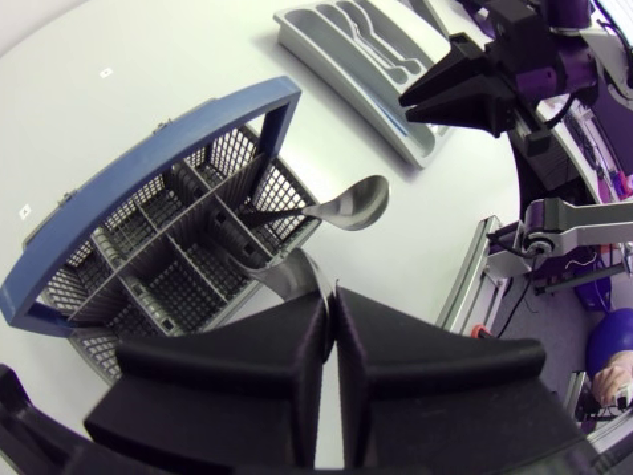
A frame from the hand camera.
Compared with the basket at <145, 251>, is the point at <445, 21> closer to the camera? Nope.
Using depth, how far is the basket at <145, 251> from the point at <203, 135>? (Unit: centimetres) About 11.9 centimetres apart.
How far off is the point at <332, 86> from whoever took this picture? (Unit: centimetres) The camera is 44.9 centimetres from the point at <332, 86>.
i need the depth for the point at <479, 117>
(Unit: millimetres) Close to 206 millimetres.
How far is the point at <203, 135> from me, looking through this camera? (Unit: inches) Maybe 4.9 inches.
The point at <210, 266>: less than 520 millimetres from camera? Yep.
